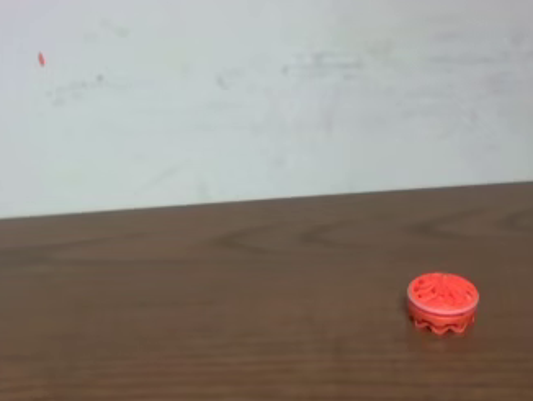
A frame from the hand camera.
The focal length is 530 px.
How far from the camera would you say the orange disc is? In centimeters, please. About 39.1 cm
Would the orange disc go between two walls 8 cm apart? Yes
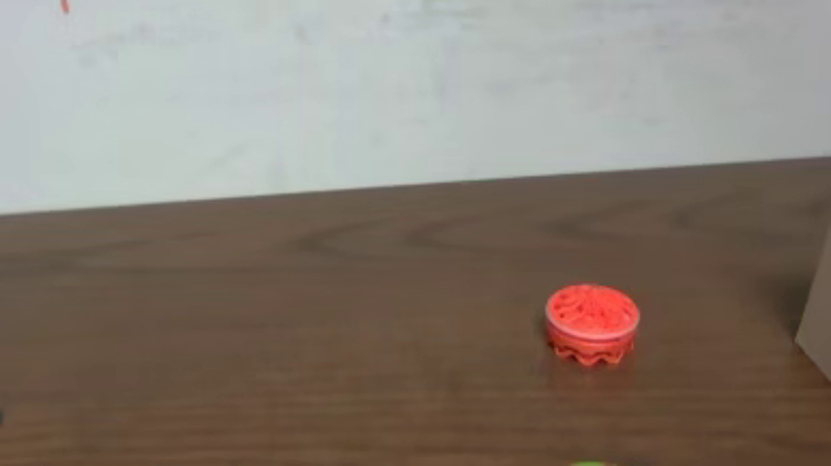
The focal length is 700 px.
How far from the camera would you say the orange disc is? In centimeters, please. About 39.1 cm
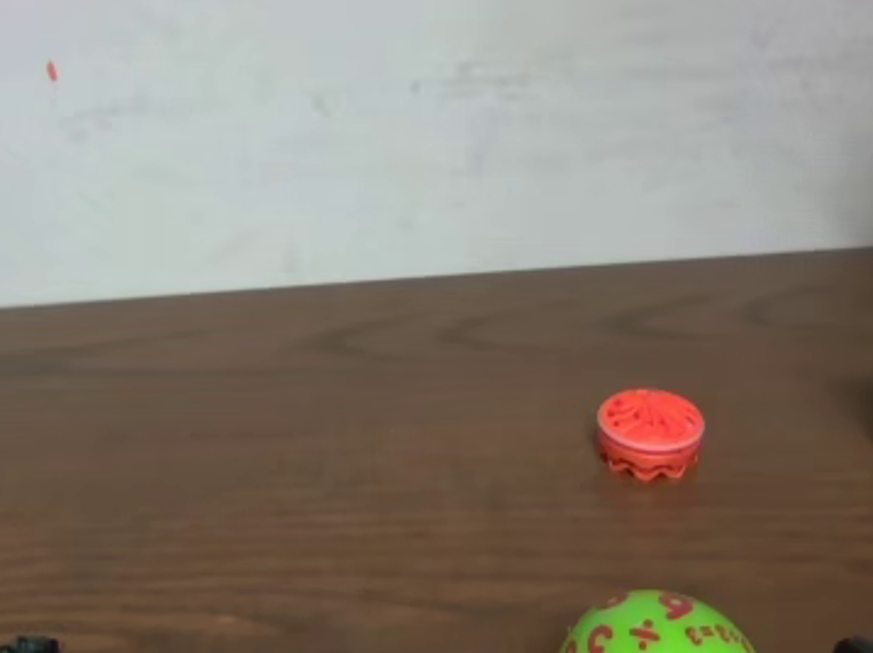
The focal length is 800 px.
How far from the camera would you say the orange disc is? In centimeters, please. About 39.1 cm
